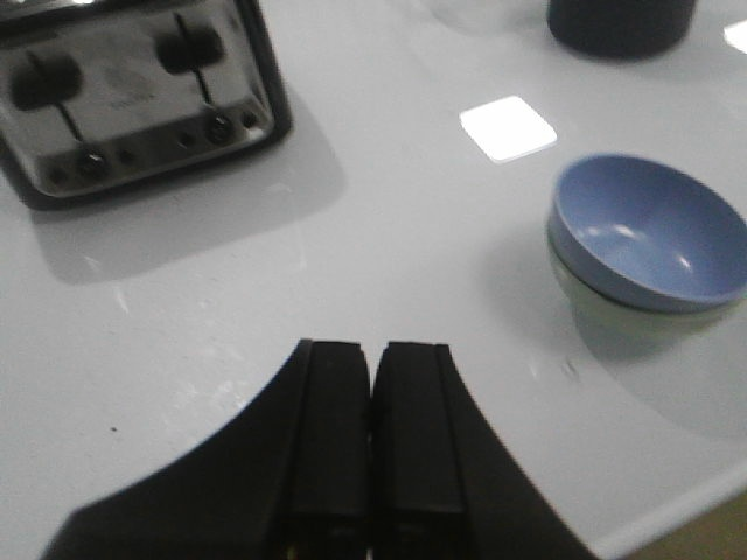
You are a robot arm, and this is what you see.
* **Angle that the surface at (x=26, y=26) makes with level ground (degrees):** 66
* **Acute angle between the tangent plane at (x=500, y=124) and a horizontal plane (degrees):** 1
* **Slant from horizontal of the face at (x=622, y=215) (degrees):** 46
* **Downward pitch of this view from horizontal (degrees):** 49
